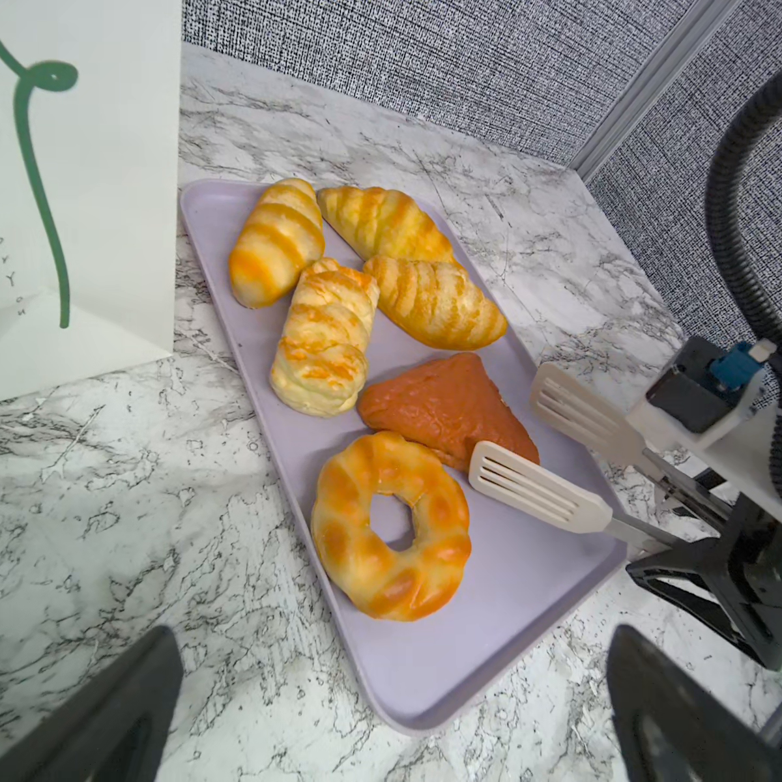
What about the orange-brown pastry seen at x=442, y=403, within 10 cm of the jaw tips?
no
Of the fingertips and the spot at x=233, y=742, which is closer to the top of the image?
the fingertips
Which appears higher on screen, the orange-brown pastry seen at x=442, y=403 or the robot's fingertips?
the orange-brown pastry seen at x=442, y=403
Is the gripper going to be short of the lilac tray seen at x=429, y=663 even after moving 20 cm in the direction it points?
no
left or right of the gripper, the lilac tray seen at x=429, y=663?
right
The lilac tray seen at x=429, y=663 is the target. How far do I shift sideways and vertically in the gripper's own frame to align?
right by 2.5 cm; down by 15.1 cm
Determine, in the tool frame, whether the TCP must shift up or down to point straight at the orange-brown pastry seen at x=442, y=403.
down
